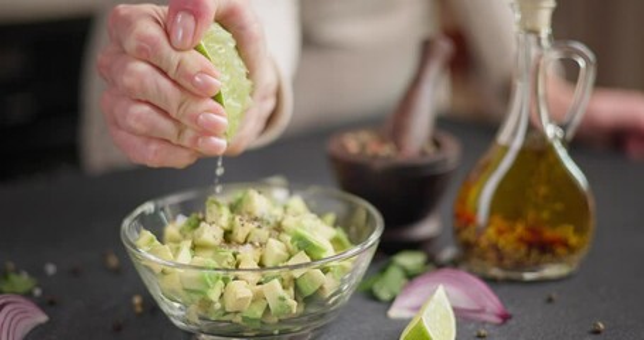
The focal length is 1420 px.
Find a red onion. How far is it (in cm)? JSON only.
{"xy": [457, 293], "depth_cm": 77.4}
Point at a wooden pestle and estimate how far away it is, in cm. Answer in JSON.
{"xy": [419, 99], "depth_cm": 87.9}
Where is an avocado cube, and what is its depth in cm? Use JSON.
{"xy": [312, 244], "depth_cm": 72.0}
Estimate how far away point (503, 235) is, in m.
0.81
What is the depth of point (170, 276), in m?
0.71
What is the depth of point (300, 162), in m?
1.06
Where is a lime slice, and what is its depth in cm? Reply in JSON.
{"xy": [230, 74], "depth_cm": 74.8}
